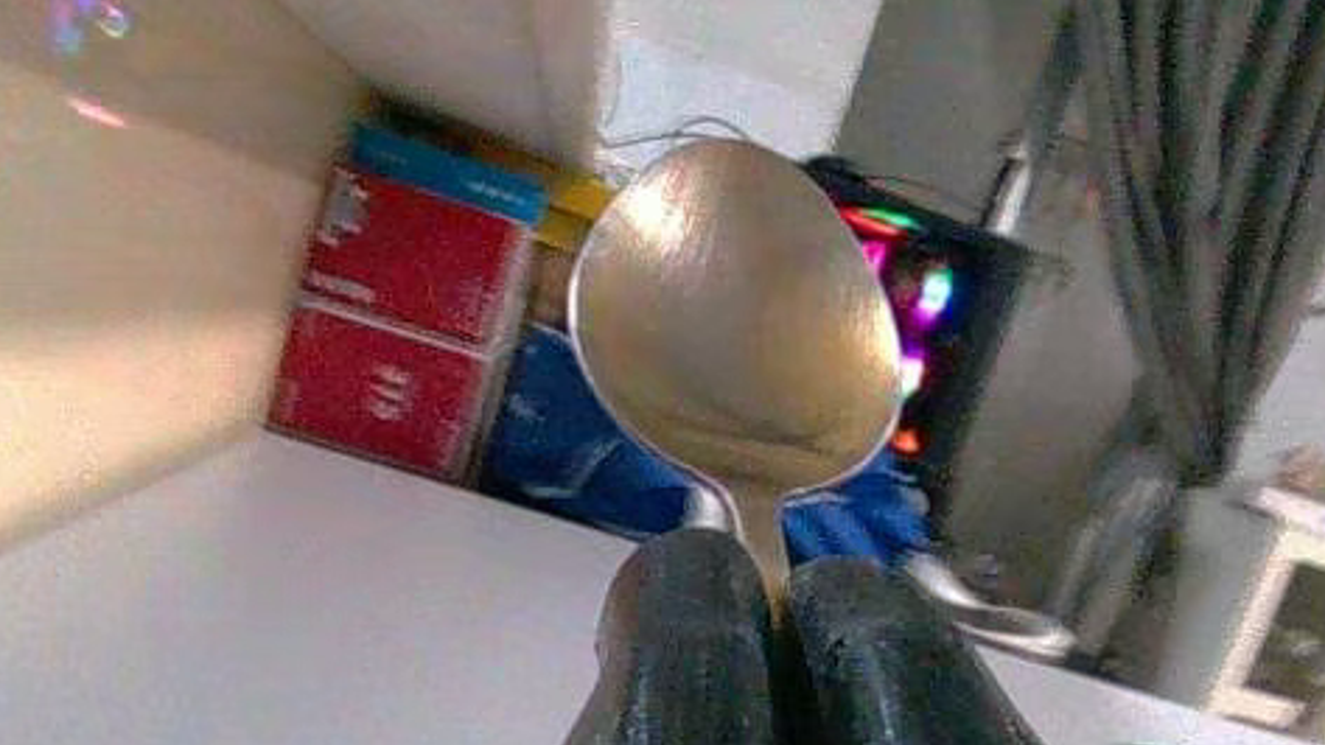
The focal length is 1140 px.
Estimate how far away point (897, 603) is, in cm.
8.1
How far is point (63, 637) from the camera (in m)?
0.408
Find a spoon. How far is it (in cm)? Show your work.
Pixel: (735, 334)
Edge pixels: (612, 201), (872, 456)
Size in pixels = √((872 - 612)² + (456 - 201)²) = 364 px
Real size ≈ 4.3 cm
Depth = focal length · real size / size in pixels = 1140 · 4.3 / 364 = 13.5 cm
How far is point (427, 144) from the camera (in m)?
0.988
